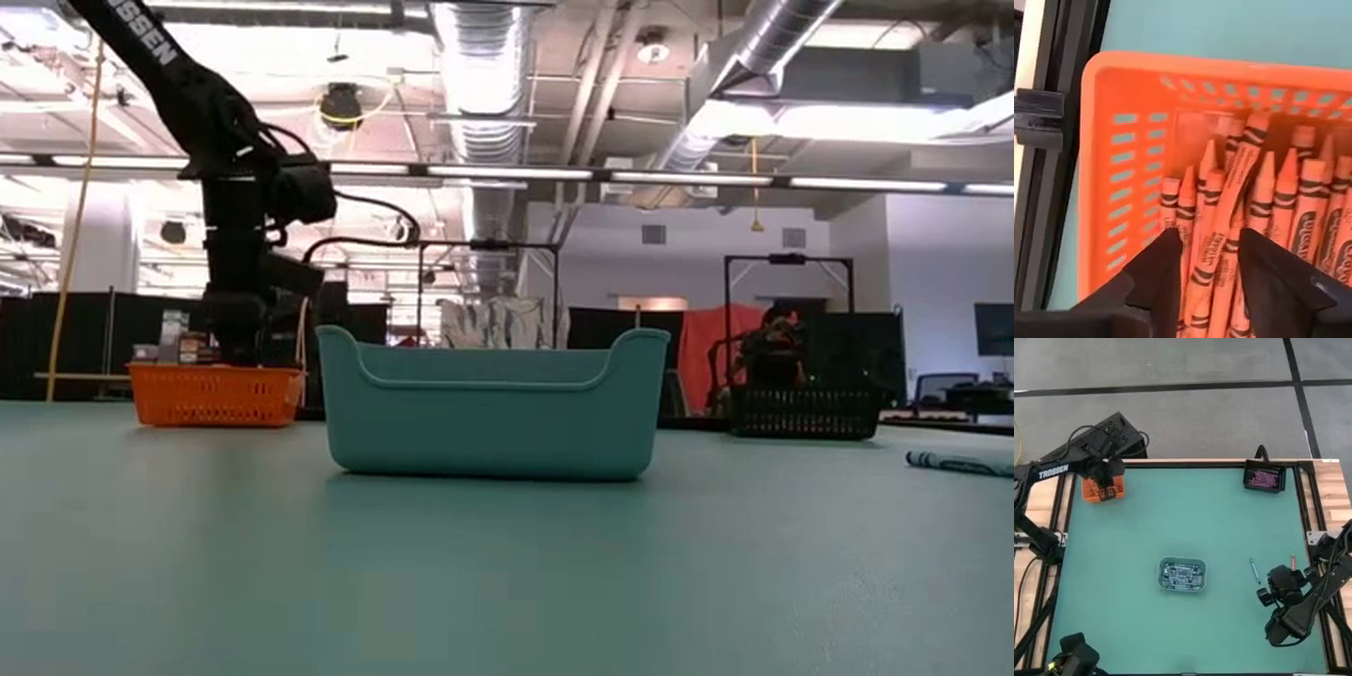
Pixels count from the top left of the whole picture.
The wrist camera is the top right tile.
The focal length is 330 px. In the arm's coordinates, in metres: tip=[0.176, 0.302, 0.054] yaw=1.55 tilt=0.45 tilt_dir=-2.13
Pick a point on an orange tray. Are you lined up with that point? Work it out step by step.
Orange tray: at (1130, 144)
Going straight down, the gripper lands at: (1233, 223)
Offset right in the image: about -0.035 m
Offset up in the image: about 0.033 m
Image right, in the arm's axes = (cos(yaw), sin(yaw)) = (cos(1.55), sin(1.55)) = (0.021, 1.000)
Image up, in the arm's axes = (-sin(yaw), cos(yaw)) = (-1.000, 0.021)
Move = offset right * image right + offset up * image up = -0.035 * (0.021, 1.000) + 0.033 * (-1.000, 0.021) = (-0.034, -0.034) m
Goal = tip + move = (0.176, 0.302) + (-0.034, -0.034) = (0.142, 0.268) m
Length of the move = sqrt((-0.034)^2 + (-0.034)^2) = 0.048 m
Lined up (within 0.02 m)? 0.048 >= 0.02, so no
